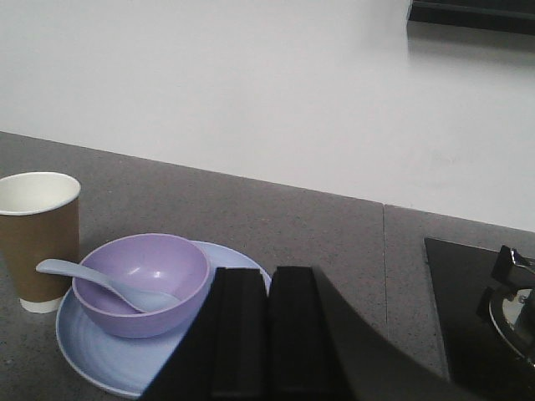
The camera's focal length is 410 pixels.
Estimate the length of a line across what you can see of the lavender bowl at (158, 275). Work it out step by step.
True span ≈ 13.1 cm
Edge pixels: (85, 312), (204, 253)
Span in pixels = sqrt((204 - 85)^2 + (312 - 253)^2) = 133 px
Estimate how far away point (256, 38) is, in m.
0.694
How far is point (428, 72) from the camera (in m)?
0.651
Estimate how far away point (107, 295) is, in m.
0.438
